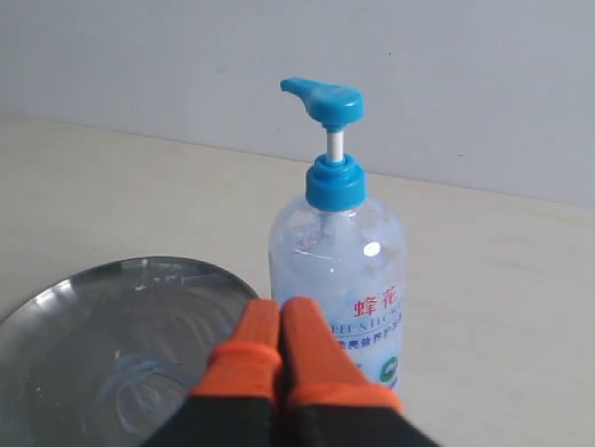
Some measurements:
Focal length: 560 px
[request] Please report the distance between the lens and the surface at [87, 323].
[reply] 0.547 m
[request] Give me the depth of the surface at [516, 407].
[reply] 0.452 m
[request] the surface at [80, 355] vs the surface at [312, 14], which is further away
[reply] the surface at [312, 14]
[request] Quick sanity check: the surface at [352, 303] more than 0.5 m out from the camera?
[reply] no
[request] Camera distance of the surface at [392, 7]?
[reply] 0.632 m
